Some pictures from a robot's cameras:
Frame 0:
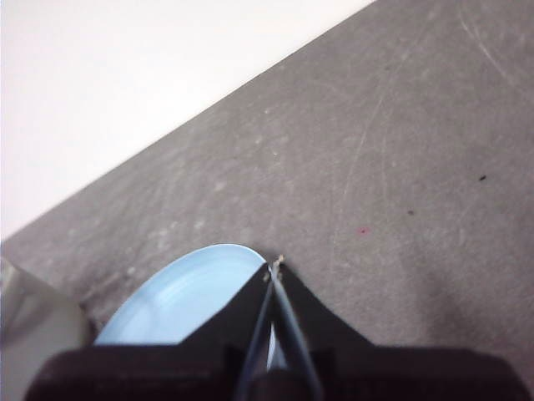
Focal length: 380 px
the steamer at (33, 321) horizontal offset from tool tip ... Left: 192 millimeters
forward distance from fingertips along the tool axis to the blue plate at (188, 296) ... 174 millimeters
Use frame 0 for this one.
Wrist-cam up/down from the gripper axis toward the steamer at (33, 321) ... Down
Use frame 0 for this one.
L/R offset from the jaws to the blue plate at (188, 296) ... Left: 78 millimeters
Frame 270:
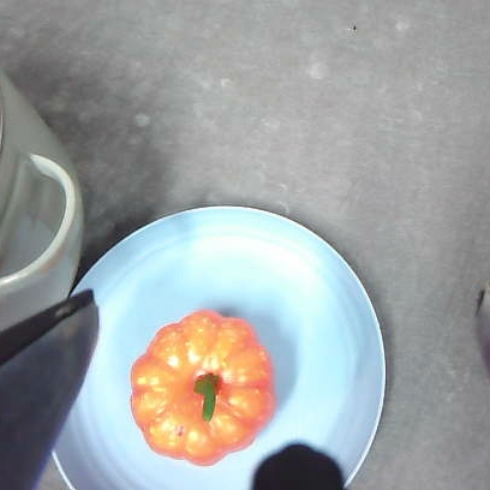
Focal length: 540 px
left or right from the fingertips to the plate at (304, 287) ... Right
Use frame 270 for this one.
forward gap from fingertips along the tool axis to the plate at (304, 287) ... 198 millimeters
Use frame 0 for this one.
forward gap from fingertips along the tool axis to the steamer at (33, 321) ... 132 millimeters
